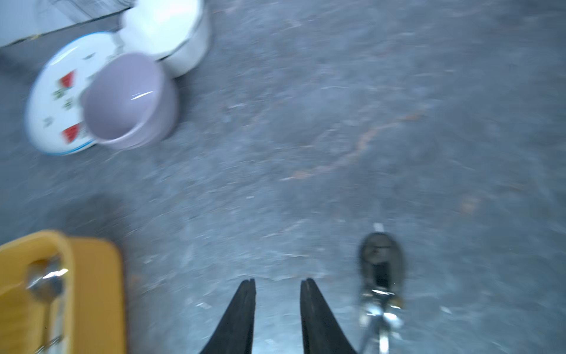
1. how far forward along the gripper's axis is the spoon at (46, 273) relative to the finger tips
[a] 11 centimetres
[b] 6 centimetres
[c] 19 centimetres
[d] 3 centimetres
[a] 11 centimetres
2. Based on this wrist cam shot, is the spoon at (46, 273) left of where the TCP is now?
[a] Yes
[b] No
[a] Yes
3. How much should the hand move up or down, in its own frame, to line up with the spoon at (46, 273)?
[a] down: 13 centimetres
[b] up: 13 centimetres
[a] down: 13 centimetres
